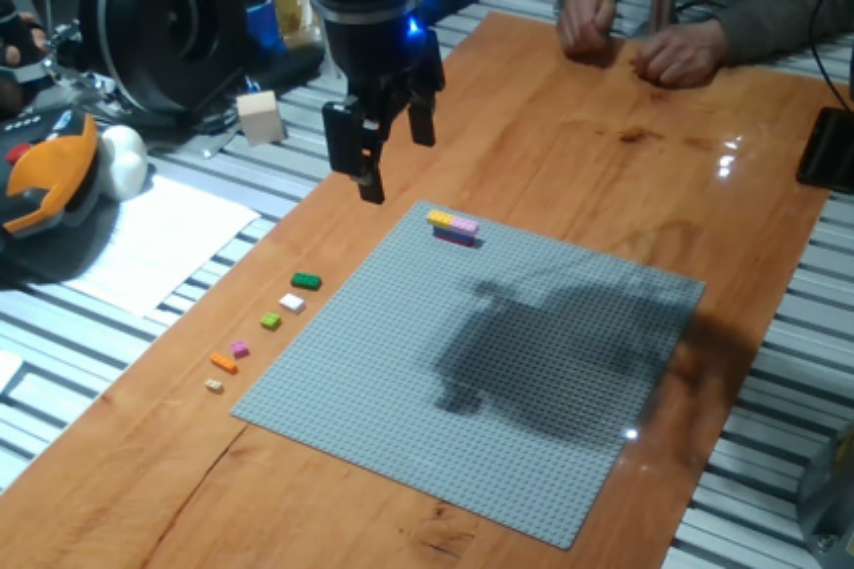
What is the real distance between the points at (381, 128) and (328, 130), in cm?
4.5
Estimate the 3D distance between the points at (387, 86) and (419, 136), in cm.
10.4
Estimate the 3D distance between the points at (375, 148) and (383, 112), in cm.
3.0
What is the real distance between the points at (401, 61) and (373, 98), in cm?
4.0
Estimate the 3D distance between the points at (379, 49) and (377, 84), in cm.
3.8
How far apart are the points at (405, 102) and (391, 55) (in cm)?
7.6
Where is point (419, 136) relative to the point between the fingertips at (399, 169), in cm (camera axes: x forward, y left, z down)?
2.0, -1.6, -3.4
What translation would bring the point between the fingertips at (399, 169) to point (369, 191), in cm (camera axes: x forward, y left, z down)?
-4.8, 2.0, 2.9
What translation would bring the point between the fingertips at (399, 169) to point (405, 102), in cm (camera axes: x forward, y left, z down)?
-4.8, -1.1, -4.7
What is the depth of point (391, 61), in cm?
72.2
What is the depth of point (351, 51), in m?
0.716
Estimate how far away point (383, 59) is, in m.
0.719
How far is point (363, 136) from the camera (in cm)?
77.0
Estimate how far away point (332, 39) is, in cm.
72.1
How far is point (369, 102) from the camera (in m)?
0.744
